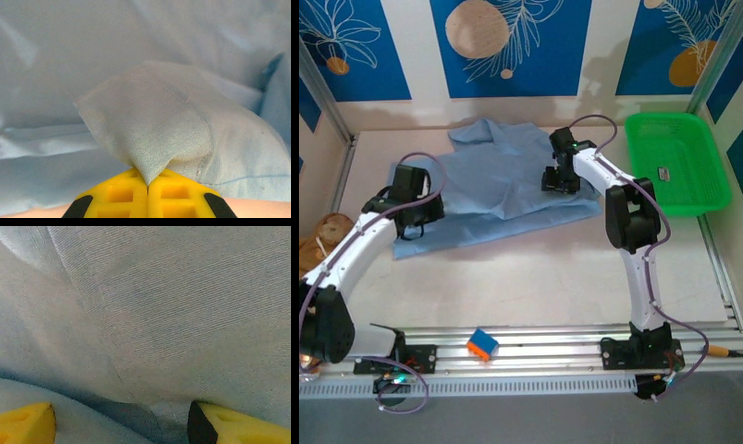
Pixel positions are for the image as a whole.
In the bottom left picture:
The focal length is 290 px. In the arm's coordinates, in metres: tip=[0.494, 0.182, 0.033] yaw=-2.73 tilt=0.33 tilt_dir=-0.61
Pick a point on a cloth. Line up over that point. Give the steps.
Cloth: pixel (179, 249)
Going straight down, the gripper lands at: (128, 403)
Error right in the image ≈ 0.016 m
Error up in the image ≈ 0.053 m
Image right, in the arm's axes = (cos(yaw), sin(yaw)) = (cos(-2.73), sin(-2.73)) = (-0.916, -0.400)
Image up, in the arm's axes = (-sin(yaw), cos(yaw)) = (0.400, -0.916)
Move = error right × image right + error up × image up = 0.016 × (-0.916, -0.400) + 0.053 × (0.400, -0.916) = (0.007, -0.055) m
Target = tip + move = (0.494, 0.182) + (0.007, -0.055) = (0.501, 0.127) m
Length of the move = √(0.007² + (-0.055)²) = 0.055 m
Lined up before the move (within 0.02 m)? 0.055 ≥ 0.02, so no
